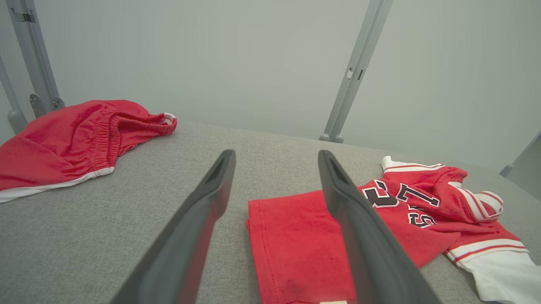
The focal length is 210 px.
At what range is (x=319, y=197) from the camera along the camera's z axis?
0.253 meters

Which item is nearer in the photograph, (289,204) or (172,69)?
(289,204)

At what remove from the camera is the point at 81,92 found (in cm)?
67.9

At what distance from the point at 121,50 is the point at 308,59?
59.2cm

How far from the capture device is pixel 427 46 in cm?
67.9

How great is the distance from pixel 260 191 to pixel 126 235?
0.163 meters

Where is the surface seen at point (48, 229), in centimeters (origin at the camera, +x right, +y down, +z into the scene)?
(-22.9, 8.7, 20.0)

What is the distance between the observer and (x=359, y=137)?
2.794ft

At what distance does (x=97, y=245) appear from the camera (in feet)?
0.645

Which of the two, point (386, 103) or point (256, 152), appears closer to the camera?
point (256, 152)

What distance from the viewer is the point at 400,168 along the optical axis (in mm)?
370

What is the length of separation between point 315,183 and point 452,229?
19.8 centimetres

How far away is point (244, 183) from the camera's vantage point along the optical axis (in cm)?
30.4

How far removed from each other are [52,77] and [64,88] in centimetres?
4.5

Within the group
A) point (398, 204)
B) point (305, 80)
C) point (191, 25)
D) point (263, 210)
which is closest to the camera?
point (263, 210)

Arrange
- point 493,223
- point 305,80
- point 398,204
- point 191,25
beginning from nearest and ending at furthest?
1. point 398,204
2. point 493,223
3. point 191,25
4. point 305,80

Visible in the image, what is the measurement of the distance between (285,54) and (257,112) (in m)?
0.222

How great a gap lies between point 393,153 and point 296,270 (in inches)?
17.26

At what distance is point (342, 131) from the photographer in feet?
2.741

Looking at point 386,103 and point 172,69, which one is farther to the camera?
point 386,103

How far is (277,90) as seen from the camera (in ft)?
2.377

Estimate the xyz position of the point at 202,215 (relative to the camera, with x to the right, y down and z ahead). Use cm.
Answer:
(-2.3, 2.4, 7.0)

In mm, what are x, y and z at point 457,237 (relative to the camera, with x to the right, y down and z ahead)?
(251, 123, 264)
